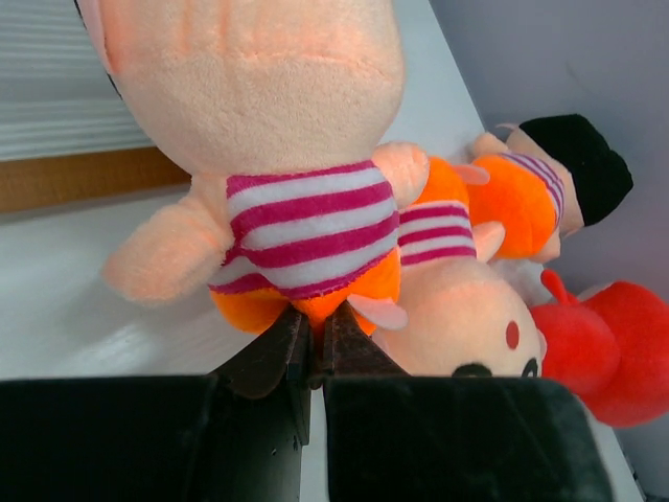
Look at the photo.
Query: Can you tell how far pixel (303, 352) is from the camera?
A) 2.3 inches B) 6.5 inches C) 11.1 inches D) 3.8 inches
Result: D)
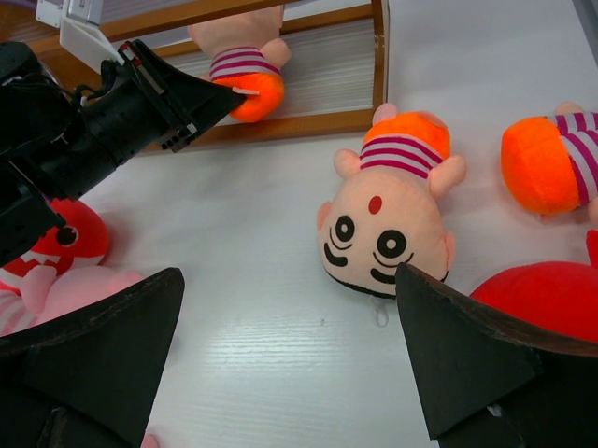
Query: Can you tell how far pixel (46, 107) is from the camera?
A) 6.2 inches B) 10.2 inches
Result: B)
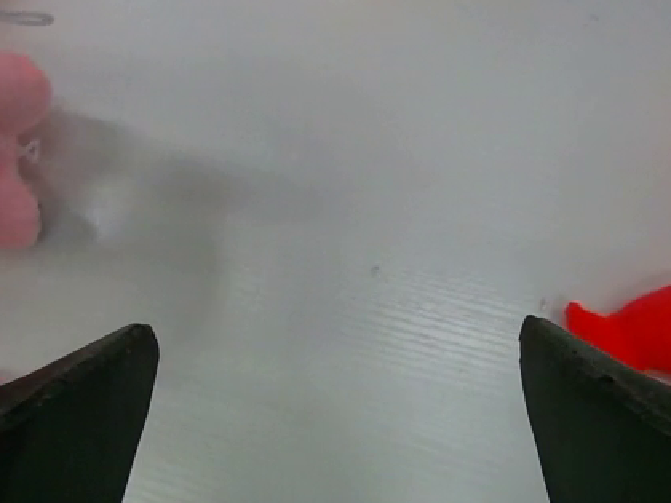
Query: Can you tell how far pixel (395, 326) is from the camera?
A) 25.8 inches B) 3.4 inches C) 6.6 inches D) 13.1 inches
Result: D)
